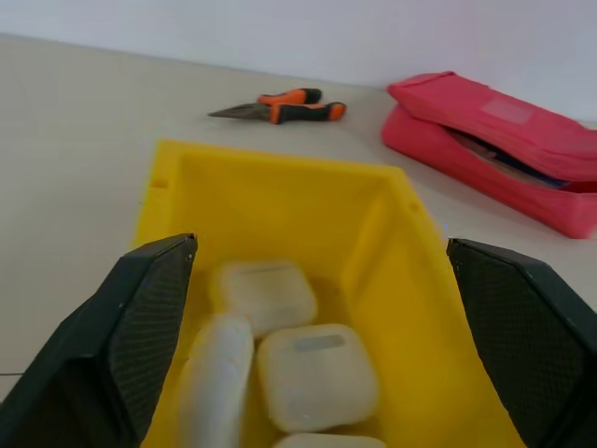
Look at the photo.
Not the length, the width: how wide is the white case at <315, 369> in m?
0.05 metres
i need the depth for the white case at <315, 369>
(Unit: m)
0.16 metres
